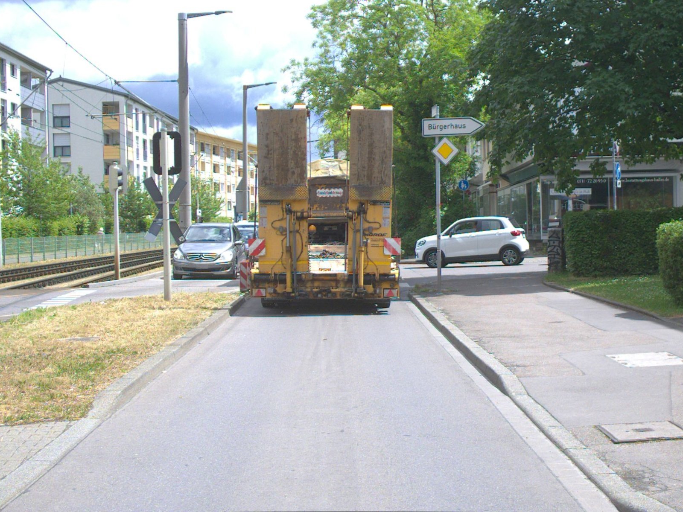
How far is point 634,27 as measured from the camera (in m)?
30.3

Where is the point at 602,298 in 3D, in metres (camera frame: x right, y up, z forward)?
(4.42, -0.72, 24.73)

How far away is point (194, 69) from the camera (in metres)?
56.6

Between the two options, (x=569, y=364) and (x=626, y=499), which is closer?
(x=626, y=499)

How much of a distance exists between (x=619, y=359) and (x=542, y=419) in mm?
3542

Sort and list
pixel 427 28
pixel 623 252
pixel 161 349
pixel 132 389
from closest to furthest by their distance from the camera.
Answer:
1. pixel 132 389
2. pixel 161 349
3. pixel 623 252
4. pixel 427 28

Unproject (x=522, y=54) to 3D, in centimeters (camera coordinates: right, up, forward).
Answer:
(439, 485, 3548)

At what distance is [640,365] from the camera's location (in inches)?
557

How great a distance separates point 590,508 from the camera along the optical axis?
25.5 ft

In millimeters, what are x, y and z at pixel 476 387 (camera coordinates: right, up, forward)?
(1243, -1209, 13523)

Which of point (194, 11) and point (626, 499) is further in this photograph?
point (194, 11)

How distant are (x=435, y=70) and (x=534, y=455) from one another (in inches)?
1815

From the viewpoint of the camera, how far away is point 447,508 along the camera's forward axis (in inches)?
314

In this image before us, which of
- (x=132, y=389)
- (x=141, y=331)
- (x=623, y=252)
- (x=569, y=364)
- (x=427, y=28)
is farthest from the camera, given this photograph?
(x=427, y=28)

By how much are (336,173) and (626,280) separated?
9.88 metres

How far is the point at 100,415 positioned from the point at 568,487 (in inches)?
171

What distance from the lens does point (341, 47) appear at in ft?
196

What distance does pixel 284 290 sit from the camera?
80.3 ft

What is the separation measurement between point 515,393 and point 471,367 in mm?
2449

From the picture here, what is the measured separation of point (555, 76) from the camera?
3130cm

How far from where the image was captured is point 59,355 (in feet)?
52.8

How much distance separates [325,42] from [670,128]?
31.9m

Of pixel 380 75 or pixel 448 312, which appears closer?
pixel 448 312
